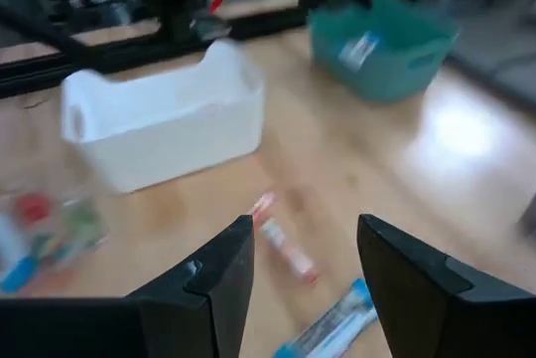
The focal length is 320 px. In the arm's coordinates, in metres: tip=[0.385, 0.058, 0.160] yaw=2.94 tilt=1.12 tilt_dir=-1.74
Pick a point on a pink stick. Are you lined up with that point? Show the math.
Pink stick: at (286, 244)
Spot straight below the gripper: below the picture
Error right in the picture ≈ -0.020 m
Error up in the picture ≈ 0.095 m
Picture right, in the arm's axes = (cos(yaw), sin(yaw)) = (cos(2.94), sin(2.94)) = (-0.980, 0.200)
Picture up, in the arm's axes = (-sin(yaw), cos(yaw)) = (-0.200, -0.980)
Move = error right · picture right + error up · picture up = -0.020 · (-0.980, 0.200) + 0.095 · (-0.200, -0.980) = (0.001, -0.097) m
New position = tip + move = (0.385, 0.058) + (0.001, -0.097) = (0.386, -0.039) m
Distance to move = √(0.001² + (-0.097)²) = 0.097 m
Lined up (within 0.02 m)? 0.097 ≥ 0.02, so no
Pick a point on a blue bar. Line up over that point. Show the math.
Blue bar: at (331, 323)
Spot straight below the gripper: below the picture
Error right in the picture ≈ 0.012 m
Error up in the picture ≈ 0.024 m
Picture right, in the arm's axes = (cos(yaw), sin(yaw)) = (cos(2.94), sin(2.94)) = (-0.980, 0.200)
Picture up, in the arm's axes = (-sin(yaw), cos(yaw)) = (-0.200, -0.980)
Move = error right · picture right + error up · picture up = 0.012 · (-0.980, 0.200) + 0.024 · (-0.200, -0.980) = (-0.017, -0.021) m
New position = tip + move = (0.385, 0.058) + (-0.017, -0.021) = (0.368, 0.037) m
Distance to move = √((-0.017)² + (-0.021)²) = 0.027 m
Lined up to begin with (within 0.02 m)? 0.027 ≥ 0.02, so no
